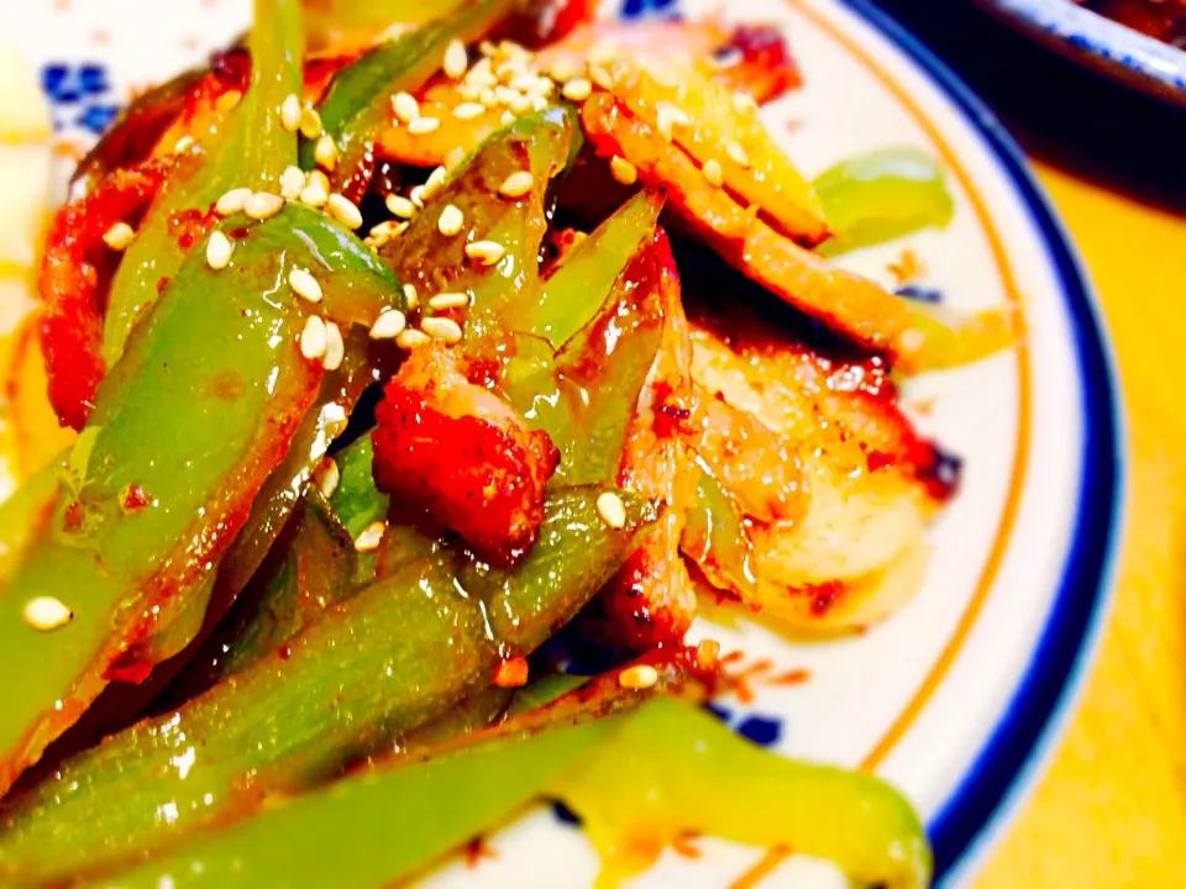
Query: how wide the green bell pepper strip seen at (589,379) is (m)?
Result: I'd estimate 0.012 meters.
Query: So how far is the sliced green pepper seen at (487,221) from the green bell pepper strip seen at (589,379) (m)?
Result: It comes to 0.019 meters.
Query: What depth would a depth sensor at the camera report for the sliced green pepper seen at (487,221) (m)?
Result: The camera is 0.142 meters from the sliced green pepper seen at (487,221).
